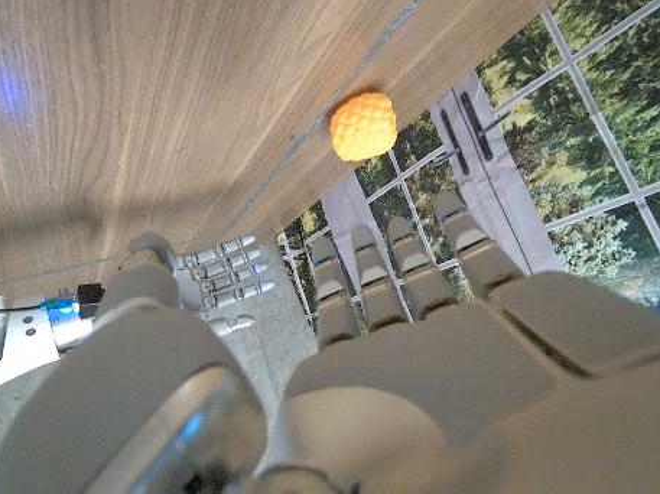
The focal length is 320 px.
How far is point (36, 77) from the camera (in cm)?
25.1
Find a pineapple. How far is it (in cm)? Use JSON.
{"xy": [361, 126], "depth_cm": 44.6}
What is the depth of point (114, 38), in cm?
24.9
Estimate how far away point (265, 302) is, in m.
1.018
